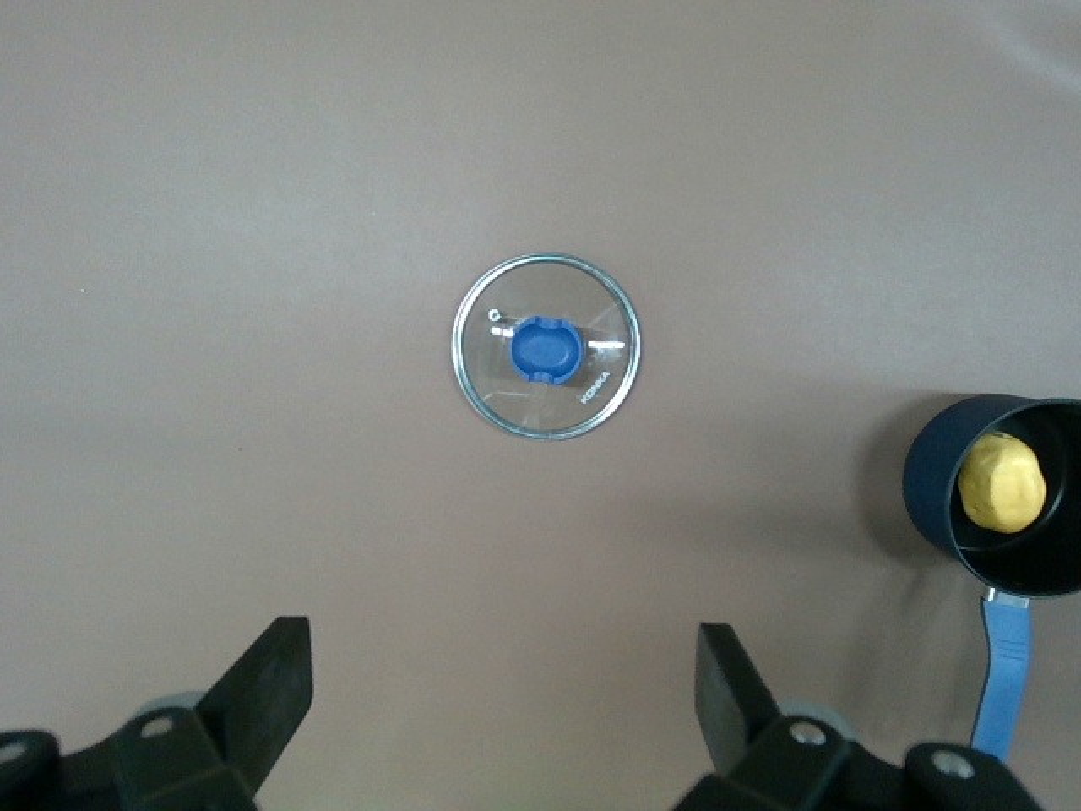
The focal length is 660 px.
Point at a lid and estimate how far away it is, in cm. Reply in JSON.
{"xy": [546, 345], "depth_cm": 55.4}
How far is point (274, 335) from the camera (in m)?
0.613
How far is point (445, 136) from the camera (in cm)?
58.6
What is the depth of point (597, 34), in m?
0.572
